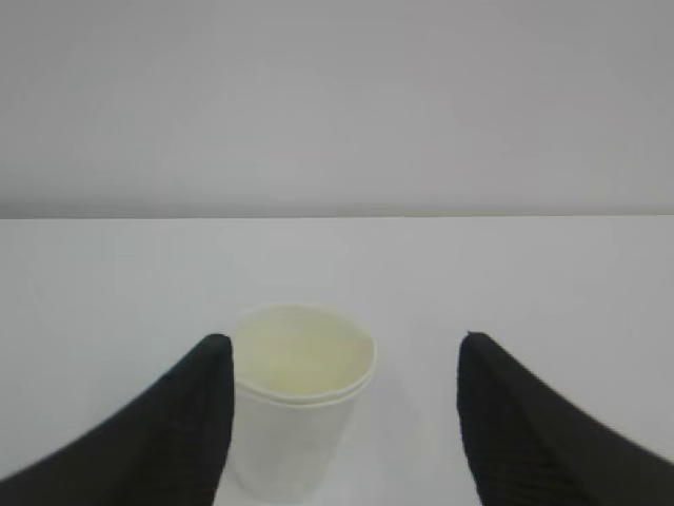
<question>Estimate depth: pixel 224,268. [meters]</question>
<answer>0.436</answer>
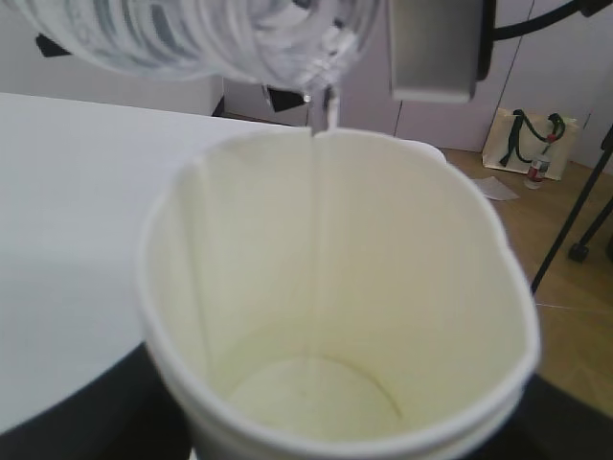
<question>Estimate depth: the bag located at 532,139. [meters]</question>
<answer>1.962</answer>
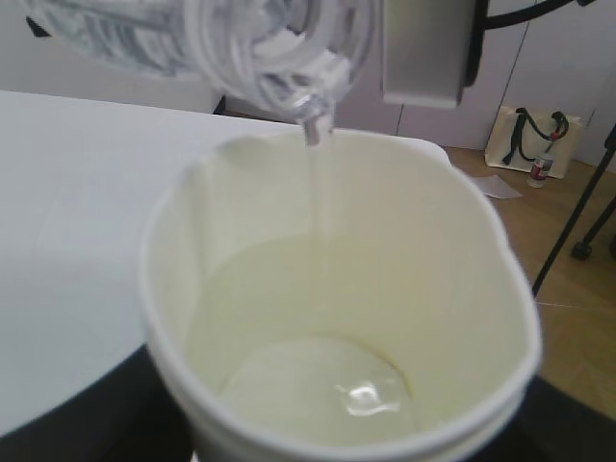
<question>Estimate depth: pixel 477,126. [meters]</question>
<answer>2.158</answer>
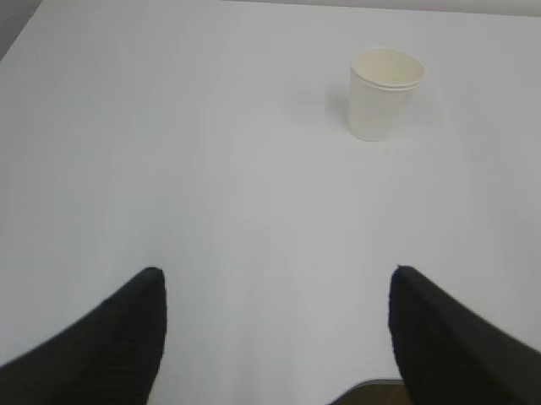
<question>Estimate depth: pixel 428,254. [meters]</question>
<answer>0.392</answer>
